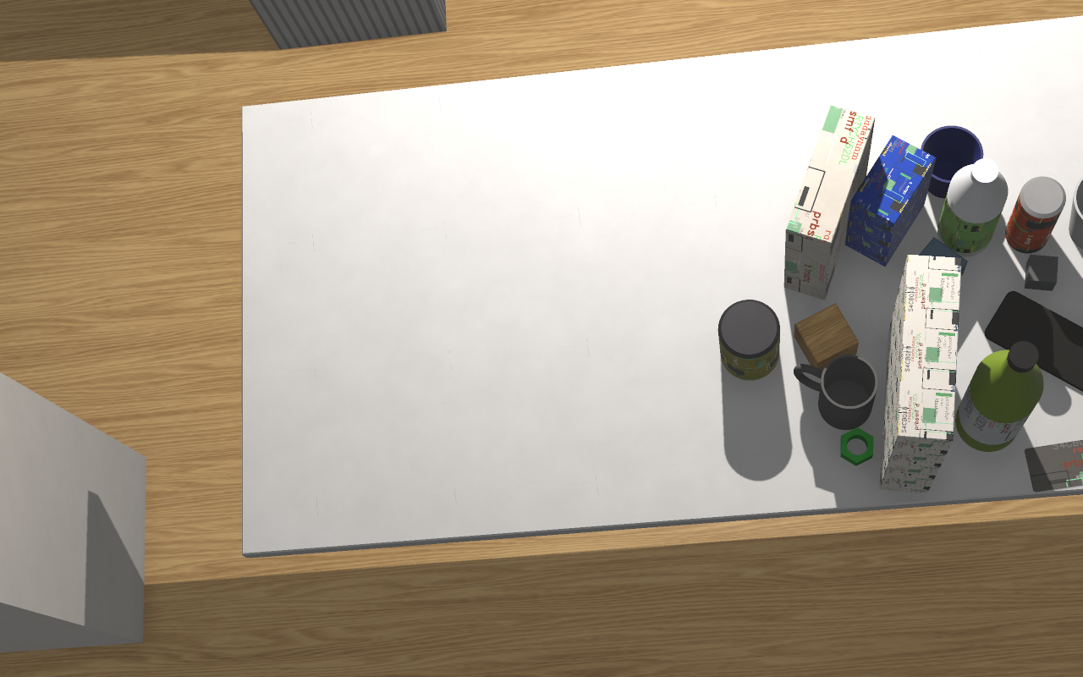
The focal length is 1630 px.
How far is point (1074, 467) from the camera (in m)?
1.961
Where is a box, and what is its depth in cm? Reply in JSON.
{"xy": [888, 200], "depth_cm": 192.2}
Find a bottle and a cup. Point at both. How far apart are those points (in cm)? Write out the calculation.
Bottle: pixel (972, 208), depth: about 191.1 cm
Cup: pixel (950, 155), depth: about 207.4 cm
Difference in the image plane: about 8.2 cm
Depth difference = 207.4 - 191.1 = 16.3 cm
Total distance = sqrt(difference in the image plane^2 + depth difference^2) = sqrt(8.2^2 + 16.3^2) = 18.2 cm
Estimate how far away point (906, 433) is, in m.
1.709
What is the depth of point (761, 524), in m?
2.935
